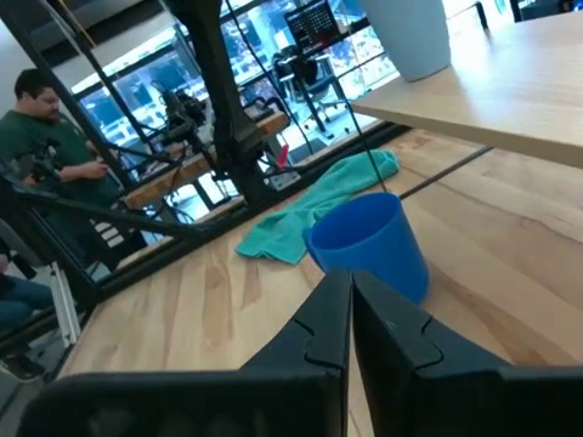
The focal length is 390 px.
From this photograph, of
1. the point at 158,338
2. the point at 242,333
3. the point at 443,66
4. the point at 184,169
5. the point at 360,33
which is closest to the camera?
the point at 443,66

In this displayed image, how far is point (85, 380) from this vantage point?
3.6 centimetres

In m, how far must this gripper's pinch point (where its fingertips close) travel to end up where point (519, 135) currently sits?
0.149

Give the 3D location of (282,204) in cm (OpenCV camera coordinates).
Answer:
(-1.6, -2.6, 73.9)

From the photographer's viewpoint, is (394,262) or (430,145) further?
(430,145)

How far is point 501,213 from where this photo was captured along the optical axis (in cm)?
39.8

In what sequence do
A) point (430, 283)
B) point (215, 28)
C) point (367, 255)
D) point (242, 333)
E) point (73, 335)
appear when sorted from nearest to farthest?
1. point (367, 255)
2. point (430, 283)
3. point (242, 333)
4. point (215, 28)
5. point (73, 335)

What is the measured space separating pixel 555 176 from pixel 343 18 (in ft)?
13.120

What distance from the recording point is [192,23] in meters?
0.587

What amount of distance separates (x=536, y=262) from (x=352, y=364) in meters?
0.177

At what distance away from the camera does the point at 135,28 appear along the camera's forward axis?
3.956 metres

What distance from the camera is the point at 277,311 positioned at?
451 mm

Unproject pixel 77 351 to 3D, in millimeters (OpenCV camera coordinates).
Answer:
(-324, 202, 621)

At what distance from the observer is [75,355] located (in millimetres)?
608

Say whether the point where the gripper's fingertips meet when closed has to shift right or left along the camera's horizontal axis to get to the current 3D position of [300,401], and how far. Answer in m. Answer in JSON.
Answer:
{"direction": "left", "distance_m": 0.018}

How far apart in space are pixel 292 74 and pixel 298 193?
3550 mm

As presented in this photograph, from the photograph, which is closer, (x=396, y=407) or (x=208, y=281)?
(x=396, y=407)

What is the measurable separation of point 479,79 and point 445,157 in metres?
0.280

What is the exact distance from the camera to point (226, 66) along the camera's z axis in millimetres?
641

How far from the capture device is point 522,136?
0.642ft

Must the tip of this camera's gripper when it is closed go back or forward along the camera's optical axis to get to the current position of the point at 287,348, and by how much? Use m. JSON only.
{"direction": "back", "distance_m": 0.044}

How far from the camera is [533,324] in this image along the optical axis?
0.271 meters

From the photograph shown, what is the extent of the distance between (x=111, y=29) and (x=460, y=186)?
4.361m

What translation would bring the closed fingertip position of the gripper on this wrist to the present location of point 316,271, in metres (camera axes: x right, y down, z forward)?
(0.013, 0.046, 0.373)

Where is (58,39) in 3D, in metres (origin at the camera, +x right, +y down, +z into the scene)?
(-1.933, -1.495, 3.409)

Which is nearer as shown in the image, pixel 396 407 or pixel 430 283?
pixel 396 407

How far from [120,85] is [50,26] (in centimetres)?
66.5
